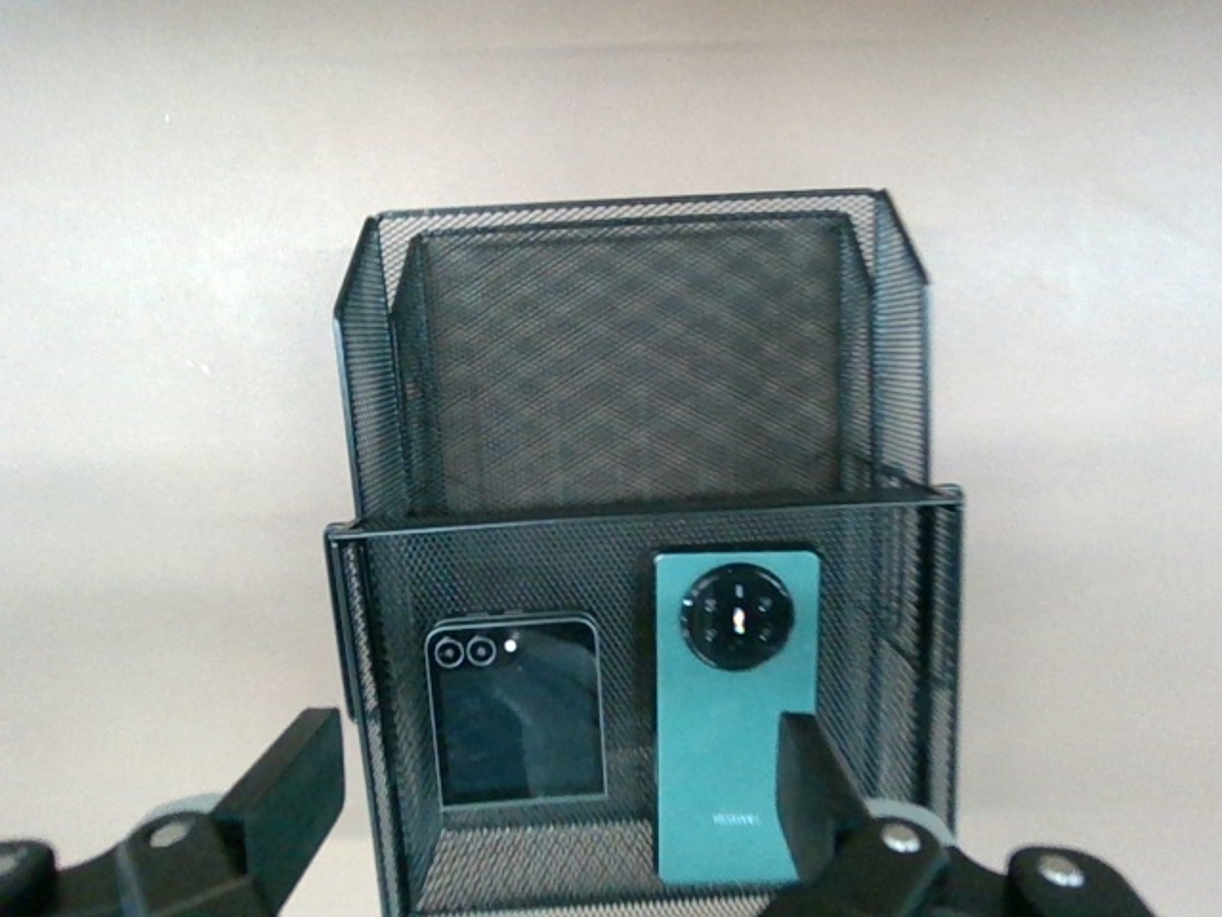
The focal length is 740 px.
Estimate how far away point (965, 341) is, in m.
0.429
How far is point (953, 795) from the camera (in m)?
0.308
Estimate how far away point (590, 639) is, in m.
0.308
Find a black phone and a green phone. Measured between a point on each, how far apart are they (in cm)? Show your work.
Black phone: pixel (512, 709), depth ≈ 31.0 cm
Green phone: pixel (737, 717), depth ≈ 31.4 cm
Gap across the image ≈ 9.5 cm
Depth gap = 31.4 − 31.0 = 0.4 cm
Distance = √(gap across the image² + depth gap²) = √(9.5² + 0.4²) = 9.5 cm
